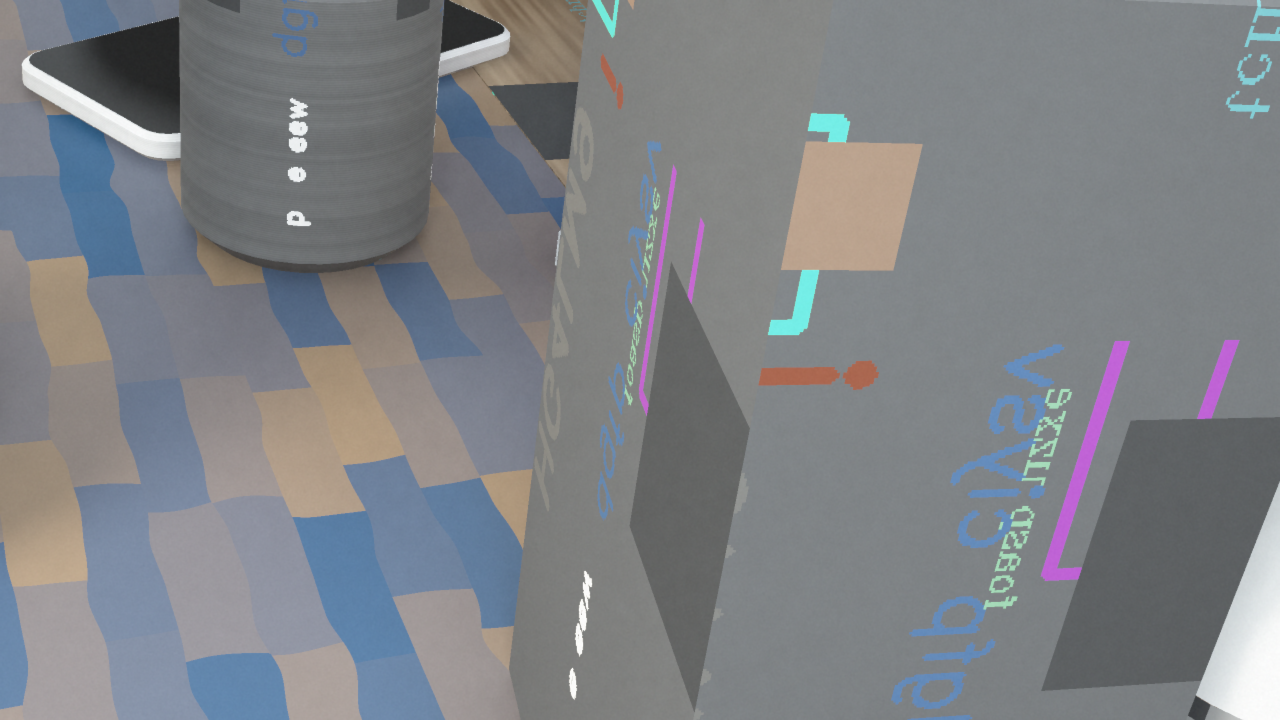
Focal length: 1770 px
So how far away from us is point (809,603) in this picture? -> About 8.2 in.
Say whether point (286,30) sits closer to the lens than point (701,229) does. -> No.
I'd like the distance from the camera to point (204,189). -> About 17.3 in.
Tell me the distance between the camera and point (1275,227). -> About 7.6 in.
Tell me how far into the scene point (831,560) sits, measured from the camera. -> About 8.1 in.
Estimate the camera's range to point (1156,493). -> About 8.3 in.
Quick check: how far is point (701,229) from point (204,189)? -> About 10.2 in.
